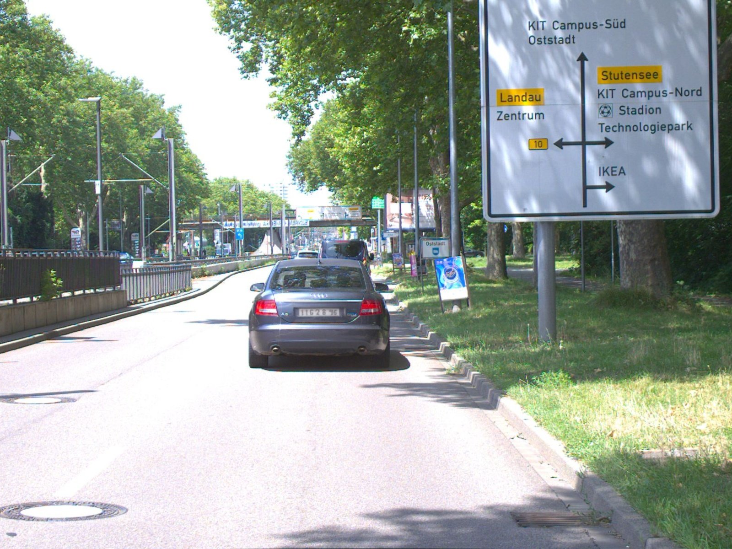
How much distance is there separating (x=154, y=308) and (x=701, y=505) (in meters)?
30.9

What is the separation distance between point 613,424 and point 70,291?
18672mm

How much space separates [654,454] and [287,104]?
63.6 meters

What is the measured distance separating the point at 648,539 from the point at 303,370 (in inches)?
493

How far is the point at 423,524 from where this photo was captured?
8895 mm

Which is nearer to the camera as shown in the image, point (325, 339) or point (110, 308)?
point (325, 339)

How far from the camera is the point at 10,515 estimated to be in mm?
9269

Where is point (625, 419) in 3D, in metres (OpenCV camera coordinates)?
(2.08, 1.16, 12.61)

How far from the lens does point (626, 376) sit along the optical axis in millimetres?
15942

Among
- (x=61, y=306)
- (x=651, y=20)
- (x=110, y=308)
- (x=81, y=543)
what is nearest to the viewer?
(x=81, y=543)

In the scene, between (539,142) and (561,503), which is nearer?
(561,503)

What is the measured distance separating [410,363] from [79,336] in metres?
7.79

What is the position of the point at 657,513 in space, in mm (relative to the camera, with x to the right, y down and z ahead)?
(1555, 1268, 8395)

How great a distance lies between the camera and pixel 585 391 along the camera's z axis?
48.6 feet

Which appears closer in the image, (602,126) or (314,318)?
(314,318)

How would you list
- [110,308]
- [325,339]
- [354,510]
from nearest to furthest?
[354,510] < [325,339] < [110,308]

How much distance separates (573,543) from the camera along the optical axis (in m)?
8.38

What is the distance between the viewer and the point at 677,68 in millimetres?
21738

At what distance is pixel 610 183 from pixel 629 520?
1364 cm

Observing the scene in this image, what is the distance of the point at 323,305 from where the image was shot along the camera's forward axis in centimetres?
1905

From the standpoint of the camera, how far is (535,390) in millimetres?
15213

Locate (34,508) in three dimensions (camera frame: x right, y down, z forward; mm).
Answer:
(-2012, 1411, 9506)

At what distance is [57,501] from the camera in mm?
9632
